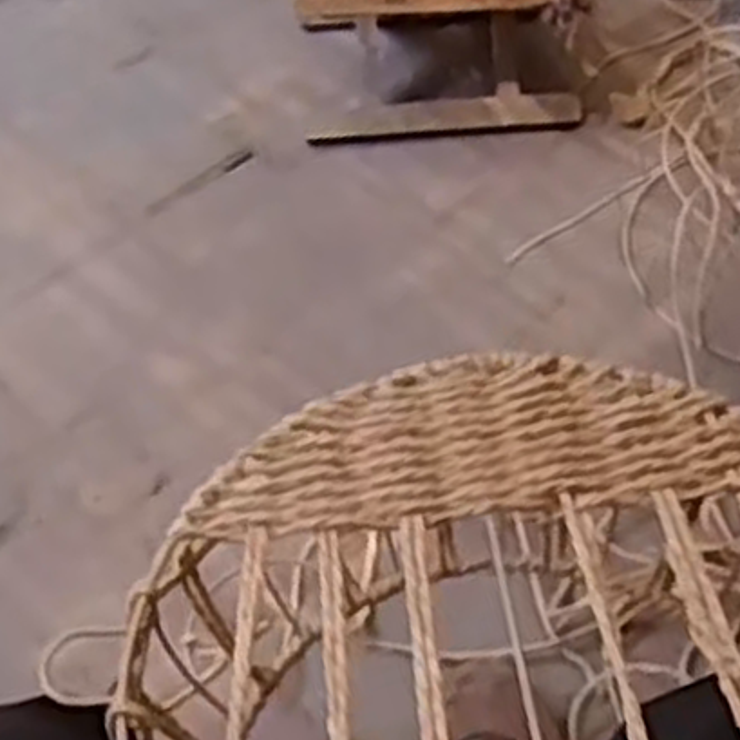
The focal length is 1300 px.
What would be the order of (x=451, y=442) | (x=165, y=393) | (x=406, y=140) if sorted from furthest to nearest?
1. (x=406, y=140)
2. (x=165, y=393)
3. (x=451, y=442)

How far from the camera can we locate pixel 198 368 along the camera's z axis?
117.1 centimetres

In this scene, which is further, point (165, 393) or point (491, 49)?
point (491, 49)

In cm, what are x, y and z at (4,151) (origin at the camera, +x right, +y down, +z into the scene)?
(-39.3, -23.5, 136.4)

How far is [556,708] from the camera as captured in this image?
0.951 m

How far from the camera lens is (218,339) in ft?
3.912

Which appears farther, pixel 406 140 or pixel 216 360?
pixel 406 140

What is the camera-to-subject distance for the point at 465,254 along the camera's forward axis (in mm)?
1255

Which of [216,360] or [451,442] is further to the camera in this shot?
[216,360]

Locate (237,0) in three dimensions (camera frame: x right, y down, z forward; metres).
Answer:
(-0.158, -0.441, 1.516)

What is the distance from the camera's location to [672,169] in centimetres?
116.7

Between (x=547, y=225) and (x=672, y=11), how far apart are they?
407mm

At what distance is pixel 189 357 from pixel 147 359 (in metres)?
0.038

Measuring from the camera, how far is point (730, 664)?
0.442 metres

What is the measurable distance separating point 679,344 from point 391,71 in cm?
49.3

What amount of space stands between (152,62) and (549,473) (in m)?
1.077

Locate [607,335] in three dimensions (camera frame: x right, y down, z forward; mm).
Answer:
(218, -33, 1206)

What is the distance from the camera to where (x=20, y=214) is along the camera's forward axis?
51.23 inches

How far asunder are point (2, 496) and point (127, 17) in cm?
68.0

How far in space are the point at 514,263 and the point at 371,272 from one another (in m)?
0.137

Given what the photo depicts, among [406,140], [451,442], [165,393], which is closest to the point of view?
[451,442]

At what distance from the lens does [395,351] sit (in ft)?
3.938

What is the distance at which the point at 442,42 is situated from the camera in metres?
1.453
